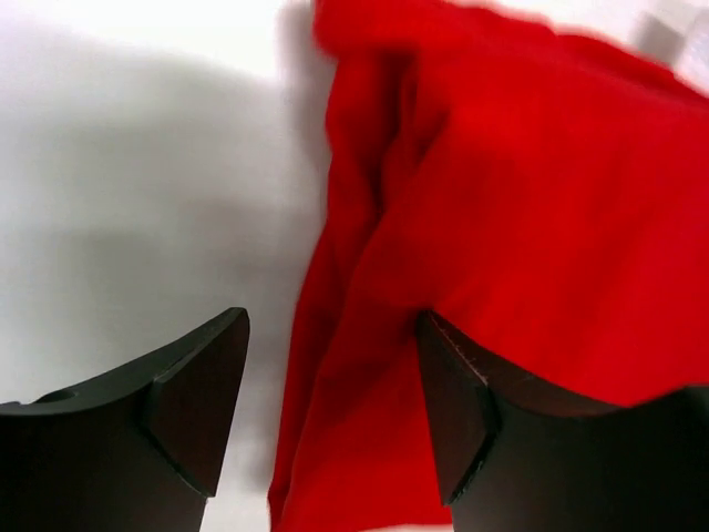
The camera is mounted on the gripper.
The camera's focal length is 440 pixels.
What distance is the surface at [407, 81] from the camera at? 0.124 m
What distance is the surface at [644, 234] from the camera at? 0.162 m
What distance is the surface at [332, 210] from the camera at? 0.144 m
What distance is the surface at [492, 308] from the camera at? 0.155 m
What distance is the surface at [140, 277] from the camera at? 0.140 m
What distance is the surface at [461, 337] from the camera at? 0.115 m
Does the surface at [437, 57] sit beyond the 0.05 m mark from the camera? yes
